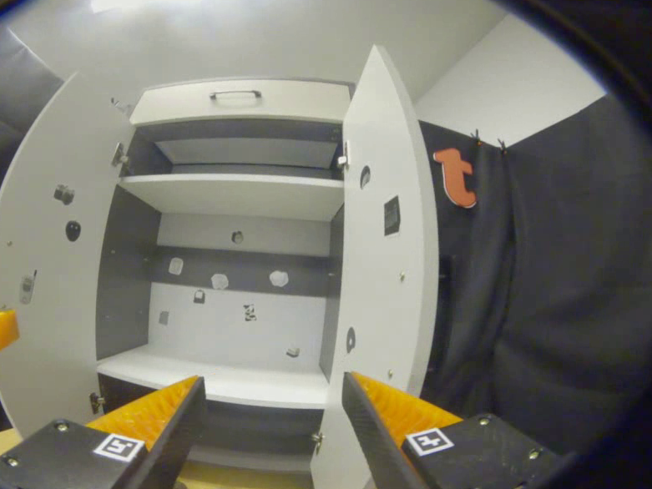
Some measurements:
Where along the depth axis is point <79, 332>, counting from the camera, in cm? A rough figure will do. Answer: 29 cm
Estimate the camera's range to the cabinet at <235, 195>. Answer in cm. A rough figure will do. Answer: 56 cm
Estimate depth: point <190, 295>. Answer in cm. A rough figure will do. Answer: 65 cm
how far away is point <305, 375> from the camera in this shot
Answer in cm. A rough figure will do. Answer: 56 cm
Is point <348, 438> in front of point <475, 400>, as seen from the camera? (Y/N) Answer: Y
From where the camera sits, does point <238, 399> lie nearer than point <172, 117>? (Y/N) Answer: Y
